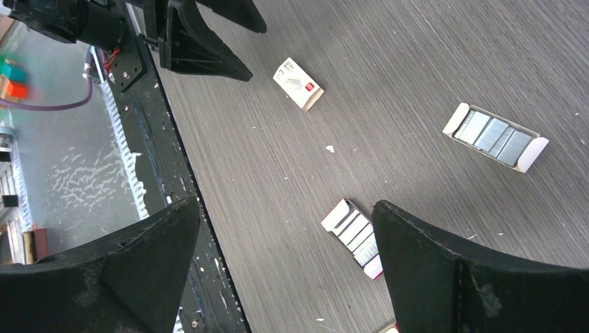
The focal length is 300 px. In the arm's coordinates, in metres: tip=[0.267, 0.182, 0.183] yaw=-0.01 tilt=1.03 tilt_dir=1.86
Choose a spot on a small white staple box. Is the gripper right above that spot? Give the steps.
Small white staple box: pixel (303, 90)
Spot straight below the gripper: (363, 200)
Offset right in the image ≈ -0.056 m
Offset up in the image ≈ 0.117 m
Image right, in the arm's axes = (cos(yaw), sin(yaw)) = (cos(-0.01), sin(-0.01)) = (1.000, -0.010)
Image up, in the arm's axes = (-sin(yaw), cos(yaw)) = (0.010, 1.000)
Move = offset right × image right + offset up × image up = -0.056 × (1.000, -0.010) + 0.117 × (0.010, 1.000) = (-0.055, 0.118) m
Target = tip + move = (0.267, 0.182) + (-0.055, 0.118) = (0.212, 0.300) m
Distance to move = √((-0.055)² + 0.118²) = 0.130 m
Lined up (within 0.02 m)? 0.130 ≥ 0.02, so no
